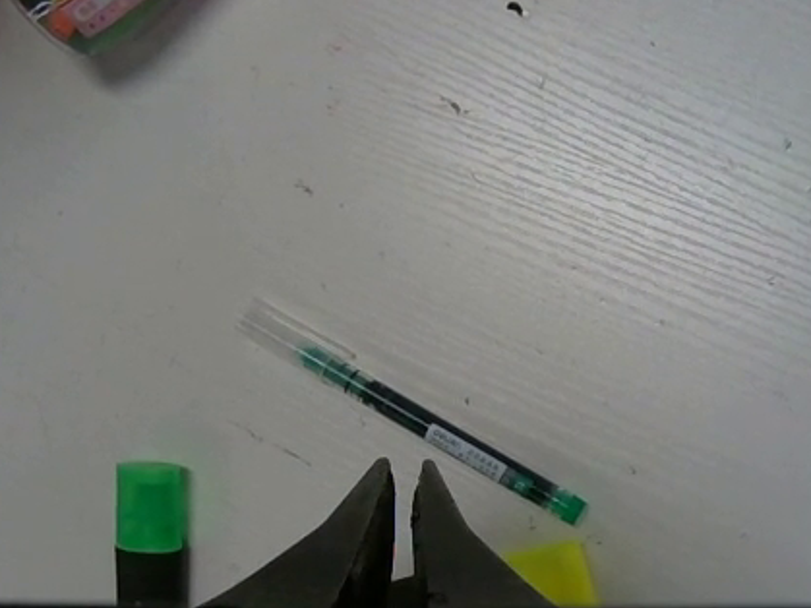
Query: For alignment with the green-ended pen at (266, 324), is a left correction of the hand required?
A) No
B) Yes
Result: B)
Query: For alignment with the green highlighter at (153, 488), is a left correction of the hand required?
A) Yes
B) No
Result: A)
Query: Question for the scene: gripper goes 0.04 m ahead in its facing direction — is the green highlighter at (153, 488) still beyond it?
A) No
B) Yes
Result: B)
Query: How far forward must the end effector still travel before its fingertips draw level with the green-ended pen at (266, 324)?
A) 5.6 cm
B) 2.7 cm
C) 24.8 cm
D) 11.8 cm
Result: D)
